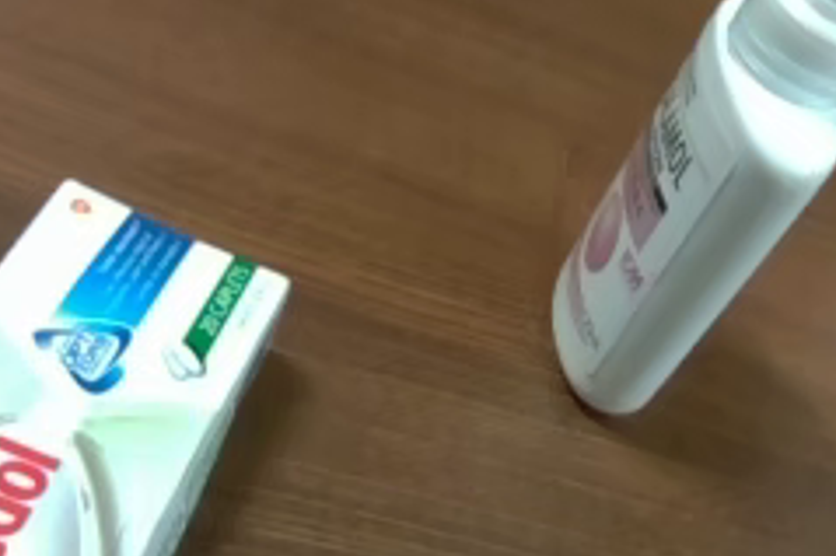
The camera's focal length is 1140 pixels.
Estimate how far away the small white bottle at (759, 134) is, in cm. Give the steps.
True size ≈ 3.9 cm
Endpoints: (675, 84), (828, 176)
Size in the image = √((828 − 675)² + (176 − 84)²) = 179 px
Distance = focal length × true size / size in the image = 1140 × 3.9 / 179 = 24.8 cm
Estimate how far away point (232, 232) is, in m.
0.283
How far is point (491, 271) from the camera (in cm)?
31.6
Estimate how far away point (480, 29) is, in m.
0.379
